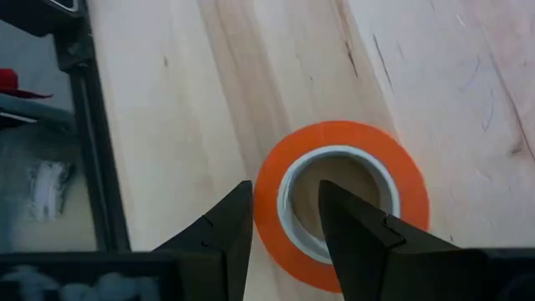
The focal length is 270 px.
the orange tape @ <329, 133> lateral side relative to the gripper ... right
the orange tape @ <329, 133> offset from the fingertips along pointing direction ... 0.6 cm
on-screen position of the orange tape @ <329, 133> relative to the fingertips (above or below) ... above
